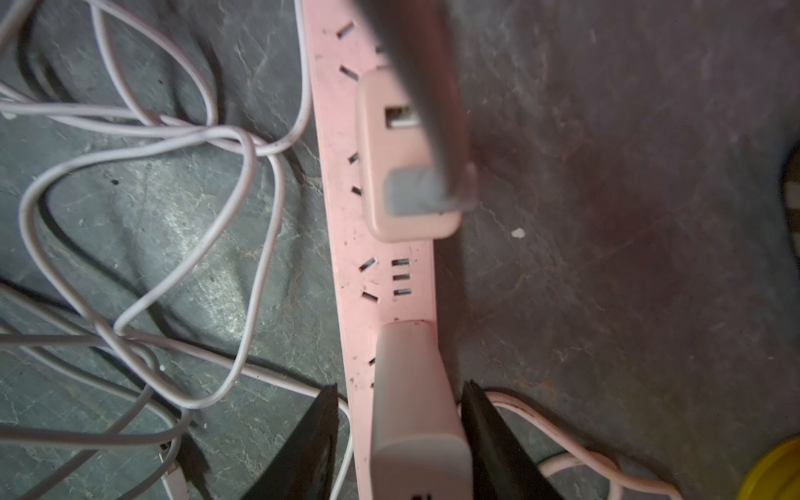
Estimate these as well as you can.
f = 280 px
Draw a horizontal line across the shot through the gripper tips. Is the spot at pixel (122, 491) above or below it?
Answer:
In the shot, the spot at pixel (122, 491) is below the gripper tips.
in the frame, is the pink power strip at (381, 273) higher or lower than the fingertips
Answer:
The pink power strip at (381, 273) is higher in the frame.
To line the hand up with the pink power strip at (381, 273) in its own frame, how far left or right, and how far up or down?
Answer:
The sideways and vertical offset from the gripper's axis to the pink power strip at (381, 273) is 0.3 in left and 0.9 in up.
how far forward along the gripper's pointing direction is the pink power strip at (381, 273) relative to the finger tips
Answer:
The pink power strip at (381, 273) is 1.6 in ahead.
